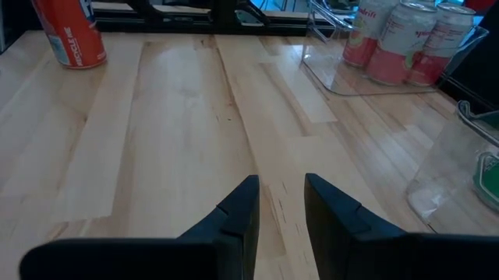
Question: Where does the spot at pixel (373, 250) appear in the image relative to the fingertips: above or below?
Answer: below

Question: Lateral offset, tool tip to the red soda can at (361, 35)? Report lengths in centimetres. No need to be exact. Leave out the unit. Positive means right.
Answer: +18

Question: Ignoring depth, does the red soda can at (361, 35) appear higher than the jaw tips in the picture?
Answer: yes

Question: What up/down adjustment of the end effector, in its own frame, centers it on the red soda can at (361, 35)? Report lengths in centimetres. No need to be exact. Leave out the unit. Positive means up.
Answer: +8

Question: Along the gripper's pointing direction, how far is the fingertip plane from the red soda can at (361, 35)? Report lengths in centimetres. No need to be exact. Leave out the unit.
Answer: 39

